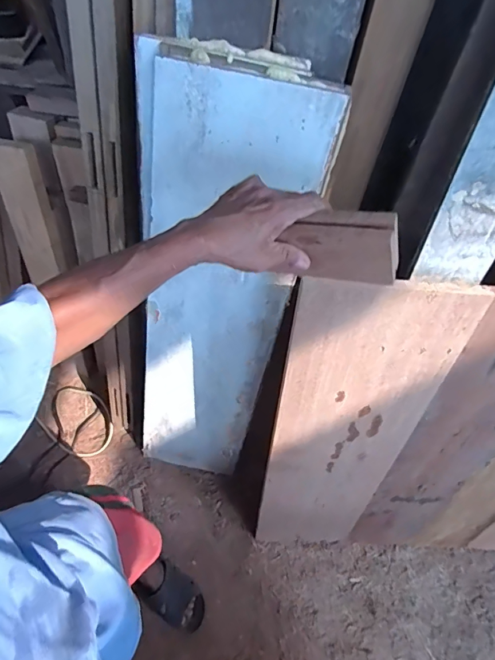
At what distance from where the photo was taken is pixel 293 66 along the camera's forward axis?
0.57 meters

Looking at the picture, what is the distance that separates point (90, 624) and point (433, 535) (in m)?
1.13

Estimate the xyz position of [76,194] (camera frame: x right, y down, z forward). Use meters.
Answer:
(-0.404, -0.320, 0.960)

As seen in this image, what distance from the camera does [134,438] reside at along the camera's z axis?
129.7 centimetres

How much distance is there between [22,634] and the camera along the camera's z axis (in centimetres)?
29.0

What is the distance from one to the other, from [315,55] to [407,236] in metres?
0.36

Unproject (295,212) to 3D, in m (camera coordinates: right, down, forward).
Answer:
(0.049, -0.121, 0.419)

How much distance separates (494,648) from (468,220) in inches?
50.58

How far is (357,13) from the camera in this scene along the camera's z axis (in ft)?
1.87

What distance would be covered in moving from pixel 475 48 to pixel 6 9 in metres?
1.03

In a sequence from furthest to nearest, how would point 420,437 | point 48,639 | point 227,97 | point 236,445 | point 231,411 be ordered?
point 236,445 > point 231,411 > point 420,437 > point 227,97 > point 48,639

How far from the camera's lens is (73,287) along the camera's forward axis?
0.41 m

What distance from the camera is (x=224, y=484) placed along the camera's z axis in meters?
1.29

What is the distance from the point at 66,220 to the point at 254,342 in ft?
1.94

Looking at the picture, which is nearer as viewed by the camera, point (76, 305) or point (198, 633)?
point (76, 305)

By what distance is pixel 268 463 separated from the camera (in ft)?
3.04

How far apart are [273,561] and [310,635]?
0.20 meters

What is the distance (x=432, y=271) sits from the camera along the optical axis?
642mm

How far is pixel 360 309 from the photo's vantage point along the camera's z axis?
0.61m

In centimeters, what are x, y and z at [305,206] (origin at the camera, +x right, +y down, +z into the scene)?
(6.1, -12.9, 42.3)

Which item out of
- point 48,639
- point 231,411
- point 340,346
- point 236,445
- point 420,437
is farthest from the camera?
point 236,445

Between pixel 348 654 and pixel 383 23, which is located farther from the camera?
pixel 348 654
